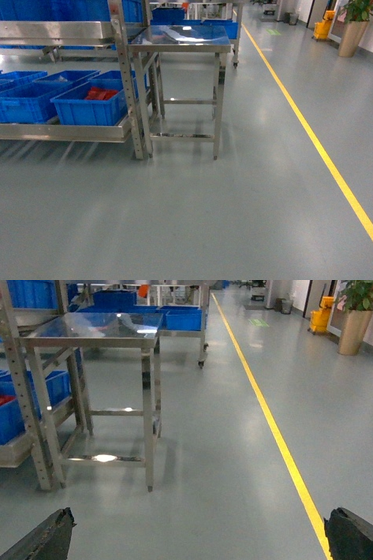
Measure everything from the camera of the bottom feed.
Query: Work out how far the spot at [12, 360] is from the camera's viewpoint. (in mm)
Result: 1250 millimetres
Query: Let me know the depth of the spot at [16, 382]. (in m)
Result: 1.291 metres
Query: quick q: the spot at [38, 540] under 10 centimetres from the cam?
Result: Yep
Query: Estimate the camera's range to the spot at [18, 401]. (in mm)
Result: 1336 millimetres
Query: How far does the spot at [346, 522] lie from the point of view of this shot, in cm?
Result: 9.4 centimetres
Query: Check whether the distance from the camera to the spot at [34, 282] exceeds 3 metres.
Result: Nope
